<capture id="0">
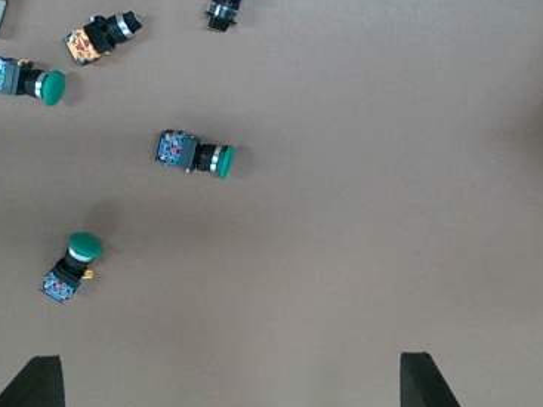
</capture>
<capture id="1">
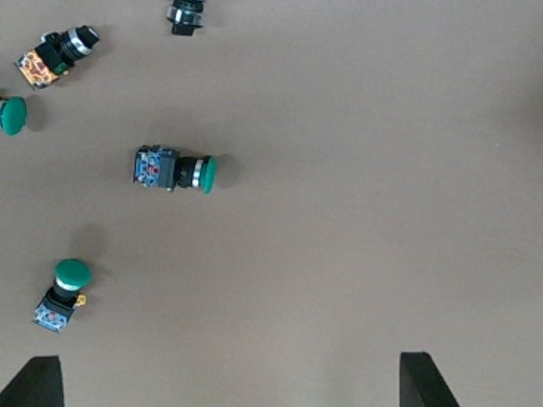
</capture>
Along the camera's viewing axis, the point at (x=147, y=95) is 0.561 metres out.
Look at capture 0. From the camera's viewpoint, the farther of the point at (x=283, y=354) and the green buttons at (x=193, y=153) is the point at (x=283, y=354).
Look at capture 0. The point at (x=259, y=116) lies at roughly 0.621 metres from the camera.
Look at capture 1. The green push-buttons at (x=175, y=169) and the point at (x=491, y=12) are 0.341 metres apart.
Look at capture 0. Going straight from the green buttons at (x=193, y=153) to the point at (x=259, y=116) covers 0.083 metres.
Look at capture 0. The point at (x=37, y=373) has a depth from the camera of 0.141 metres.
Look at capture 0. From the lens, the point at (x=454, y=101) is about 0.614 metres away.
